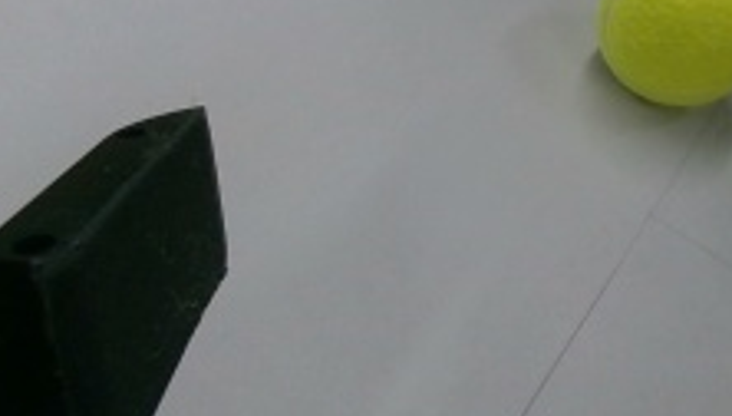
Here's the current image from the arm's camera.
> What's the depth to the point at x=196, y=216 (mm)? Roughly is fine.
About 96 millimeters
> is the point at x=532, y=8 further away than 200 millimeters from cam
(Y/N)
Y
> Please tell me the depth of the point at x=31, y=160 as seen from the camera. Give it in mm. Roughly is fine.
About 241 millimeters
